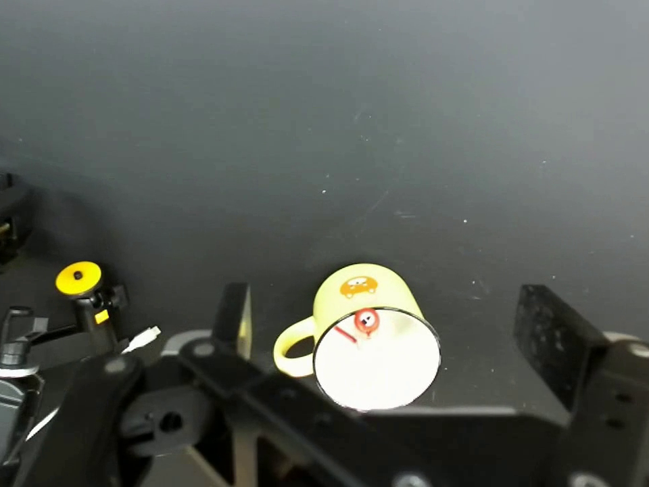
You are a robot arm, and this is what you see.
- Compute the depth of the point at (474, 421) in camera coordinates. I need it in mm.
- 97 mm, roughly.
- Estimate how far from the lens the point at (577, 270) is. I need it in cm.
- The camera is 44.8 cm from the point at (577, 270).
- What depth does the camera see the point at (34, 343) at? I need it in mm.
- Roughly 383 mm from the viewpoint.
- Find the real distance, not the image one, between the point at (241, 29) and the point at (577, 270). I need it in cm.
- Close to 34.3 cm.
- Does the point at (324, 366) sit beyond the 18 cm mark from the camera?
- yes
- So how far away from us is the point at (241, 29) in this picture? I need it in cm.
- Its depth is about 34.8 cm.
